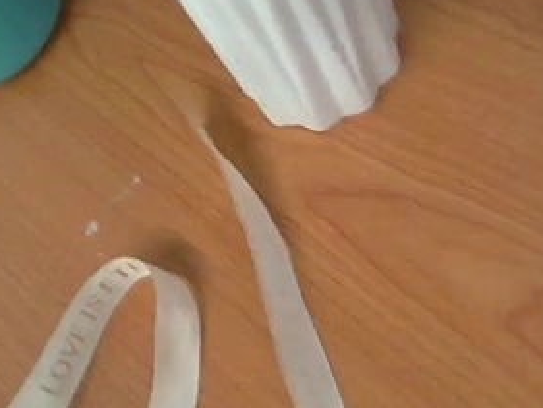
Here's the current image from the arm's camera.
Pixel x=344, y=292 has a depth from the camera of 33.3 cm.
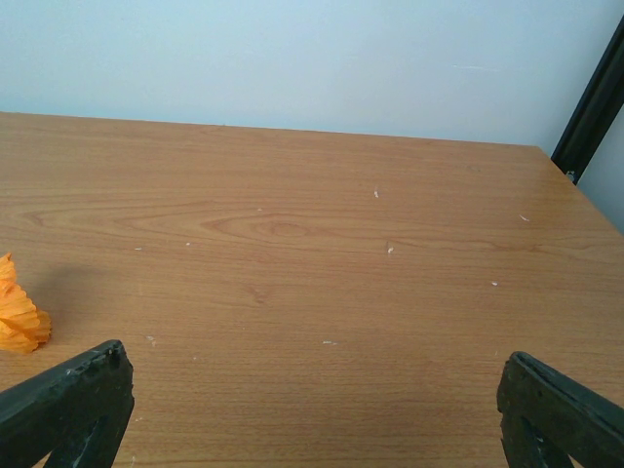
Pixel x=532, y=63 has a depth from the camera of 40.4 cm.
